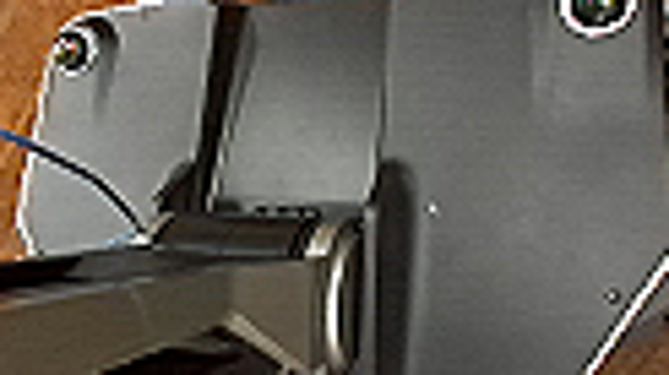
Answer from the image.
Operator: Estimate the camera's range to the point at (x=503, y=263).
Robot: 0.374 metres
Operator: Estimate the camera's range to the point at (x=524, y=198).
Robot: 0.376 metres
Operator: Estimate the camera's range to the point at (x=633, y=252).
Robot: 0.347 metres
Operator: Estimate the camera's range to the point at (x=220, y=307).
Robot: 0.260 metres
Operator: Estimate the camera's range to the point at (x=138, y=307).
Robot: 0.205 metres
Operator: Estimate the camera's range to the point at (x=19, y=111).
Robot: 0.971 metres
Operator: Say the depth of the point at (x=116, y=116).
Robot: 0.541 metres
Operator: how far is it the point at (x=633, y=252) to the point at (x=220, y=307)
Robot: 0.291 metres
